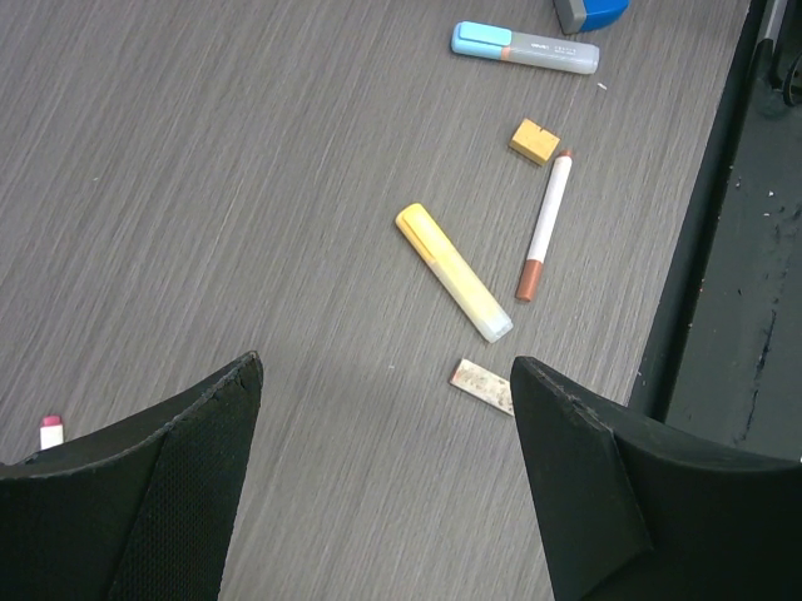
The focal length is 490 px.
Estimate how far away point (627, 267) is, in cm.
37.9
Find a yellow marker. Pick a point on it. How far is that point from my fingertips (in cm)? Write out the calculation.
Where the fingertips would meet: pixel (391, 363), depth ≈ 14.9 cm
Yellow marker: pixel (435, 249), depth ≈ 36.1 cm
Forward = object depth - fingertip depth = 36.1 - 14.9 = 21.2 cm
Right of the fingertips ≈ 2.8 cm
Down from the fingertips ≈ -5.7 cm
Total distance = sqrt(forward^2 + right^2 + down^2) = sqrt(21.2^2 + 2.8^2 + (-5.7)^2) = 22.1 cm
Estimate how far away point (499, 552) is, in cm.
34.5
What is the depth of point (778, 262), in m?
0.383
